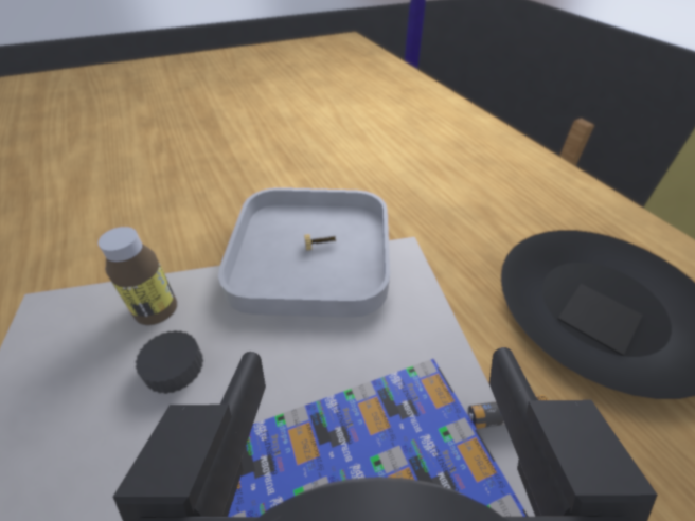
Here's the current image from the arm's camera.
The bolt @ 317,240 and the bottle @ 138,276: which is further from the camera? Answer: The bolt.
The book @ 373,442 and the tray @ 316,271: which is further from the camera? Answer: The tray.
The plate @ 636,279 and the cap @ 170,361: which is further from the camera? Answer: The plate.
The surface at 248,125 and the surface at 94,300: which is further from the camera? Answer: The surface at 248,125.
